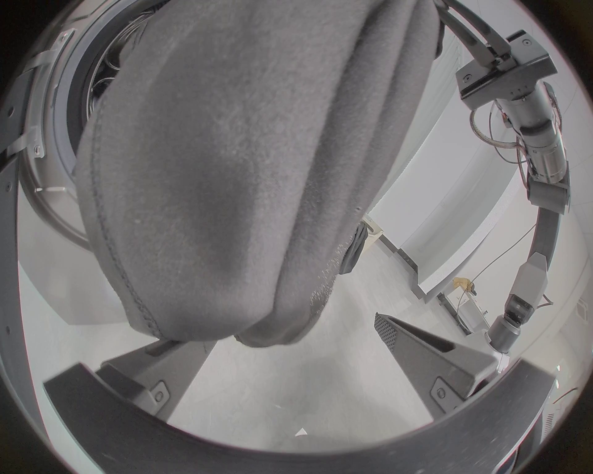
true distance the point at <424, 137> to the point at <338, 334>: 257.7 centimetres
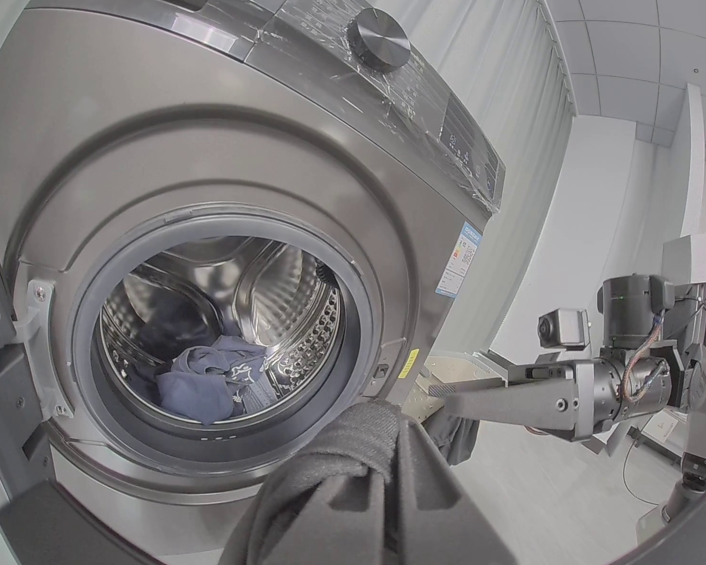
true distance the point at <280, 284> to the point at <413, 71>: 45.5 centimetres
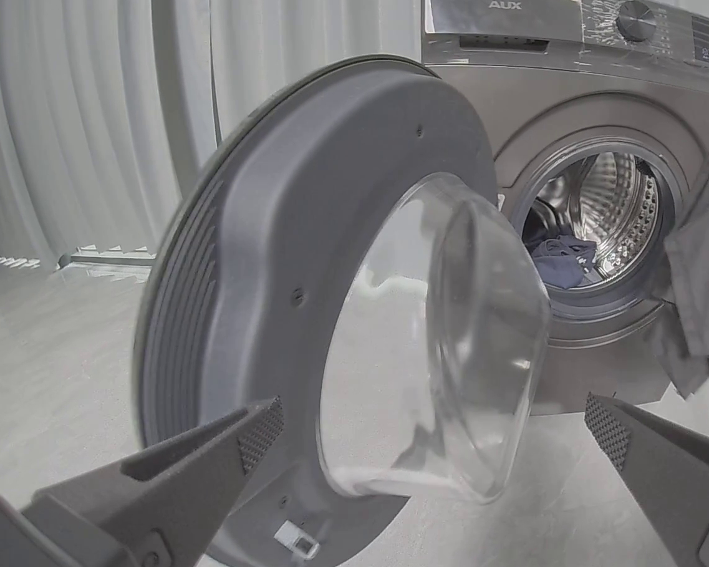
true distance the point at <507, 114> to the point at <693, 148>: 32.5 centimetres
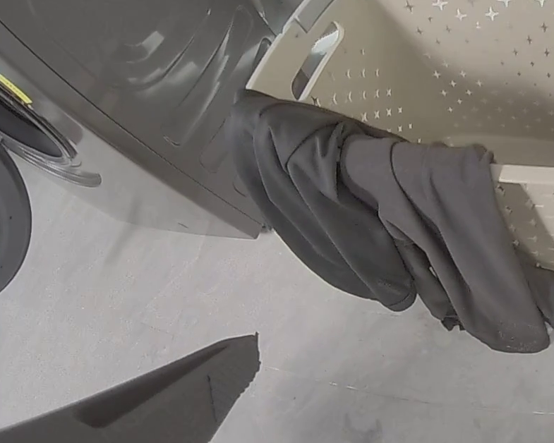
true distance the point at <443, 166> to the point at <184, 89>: 48.8 centimetres
